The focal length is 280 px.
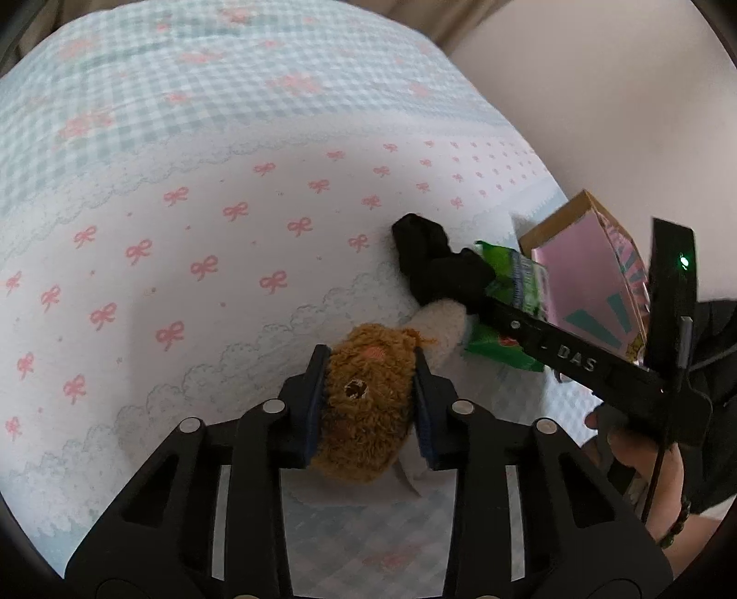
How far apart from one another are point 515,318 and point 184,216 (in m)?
0.207

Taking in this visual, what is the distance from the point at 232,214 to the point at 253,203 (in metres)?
0.015

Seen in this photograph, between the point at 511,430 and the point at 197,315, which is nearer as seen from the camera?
the point at 511,430

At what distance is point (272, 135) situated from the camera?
0.185m

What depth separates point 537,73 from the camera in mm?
517

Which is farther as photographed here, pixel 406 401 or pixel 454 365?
pixel 454 365

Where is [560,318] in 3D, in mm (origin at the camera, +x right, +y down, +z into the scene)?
(198, 31, 237)

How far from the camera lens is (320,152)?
0.201 metres

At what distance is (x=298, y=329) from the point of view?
0.465ft

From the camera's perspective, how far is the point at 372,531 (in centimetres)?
10.6

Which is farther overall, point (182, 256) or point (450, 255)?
point (450, 255)

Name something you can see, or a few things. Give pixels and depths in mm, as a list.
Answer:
- quilted cover (193, 193): 138 mm
- green wipes pack (506, 281): 186 mm
- grey cloth (414, 474): 130 mm
- brown plush toy (364, 405): 91 mm

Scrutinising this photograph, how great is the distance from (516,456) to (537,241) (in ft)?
0.913

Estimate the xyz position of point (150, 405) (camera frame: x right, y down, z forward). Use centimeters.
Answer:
(-9.2, 5.0, 8.8)

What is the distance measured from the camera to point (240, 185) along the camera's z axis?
156mm

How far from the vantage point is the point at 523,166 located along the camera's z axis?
437 millimetres

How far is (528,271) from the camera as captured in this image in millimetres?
192

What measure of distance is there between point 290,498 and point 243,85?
0.305 metres
